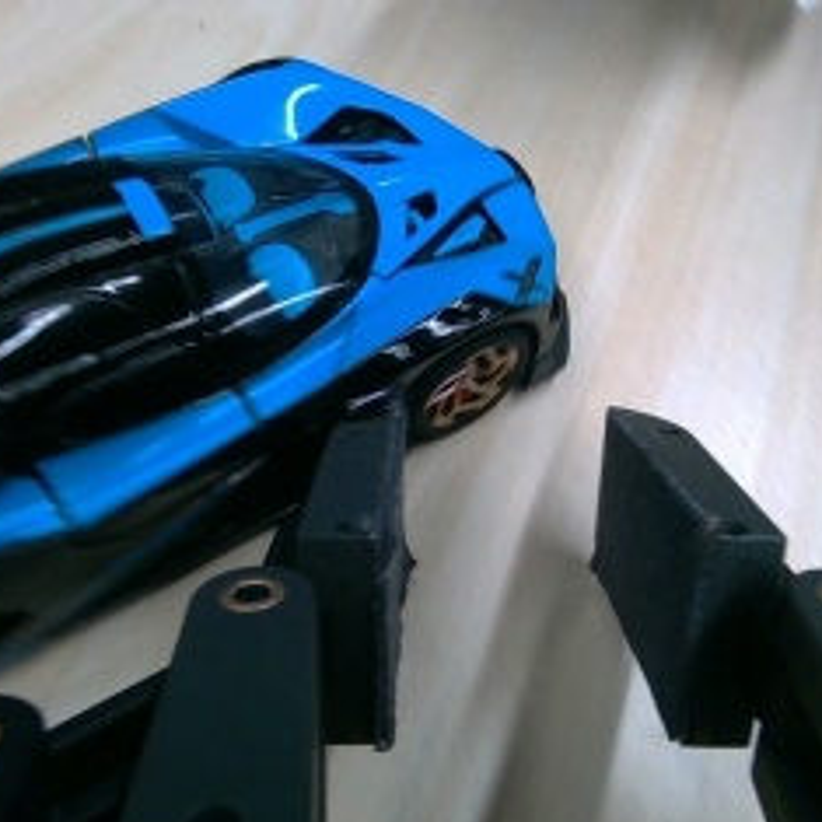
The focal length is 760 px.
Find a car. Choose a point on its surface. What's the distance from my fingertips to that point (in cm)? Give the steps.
Where the fingertips would meet: at (501, 470), depth ≈ 11.4 cm
Car: at (36, 365), depth ≈ 7.7 cm
Forward = object depth - fingertip depth = 7.7 - 11.4 = -3.7 cm
Right of the fingertips ≈ -5.0 cm
Down from the fingertips ≈ -1.3 cm
Total distance = √(forward² + right² + down²) = √((-3.7)² + (-5.0)² + (-1.3)²) = 6.4 cm
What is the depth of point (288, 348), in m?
0.094
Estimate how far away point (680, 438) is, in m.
0.086
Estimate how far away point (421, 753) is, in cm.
9.8
